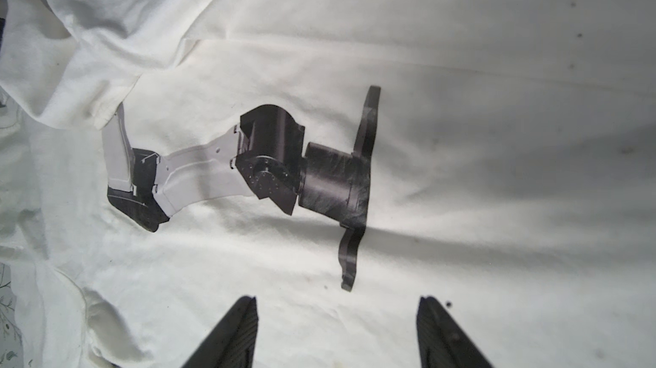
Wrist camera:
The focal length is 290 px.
The gripper should point straight at the cloth at (549,31). How far must it move in each in-plane direction?
1. right: 95 mm; up: 75 mm
2. left: 95 mm; up: 75 mm
3. right: 95 mm; down: 75 mm
4. left: 95 mm; down: 75 mm
Answer:
1
What's the forward offset of the cloth at (549,31) from the fingertips along the tool axis?
1. 72 mm
2. 207 mm
3. 122 mm
Answer:
1
